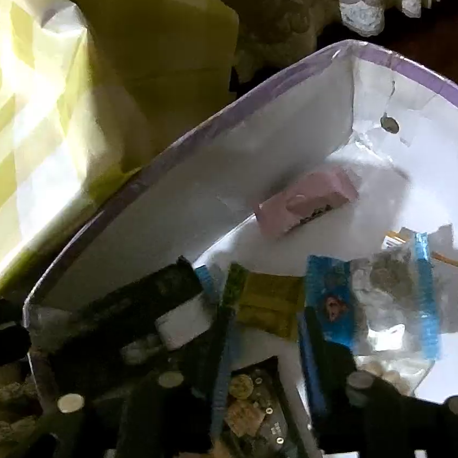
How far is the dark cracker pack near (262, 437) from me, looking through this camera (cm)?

21.3 cm

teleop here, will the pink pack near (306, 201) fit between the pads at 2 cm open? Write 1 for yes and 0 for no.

0

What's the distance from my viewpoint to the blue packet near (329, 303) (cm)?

23.2 cm

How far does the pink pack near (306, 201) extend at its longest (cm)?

9.1 cm

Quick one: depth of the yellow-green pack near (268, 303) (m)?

0.244 m

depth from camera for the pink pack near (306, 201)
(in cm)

27.2 cm

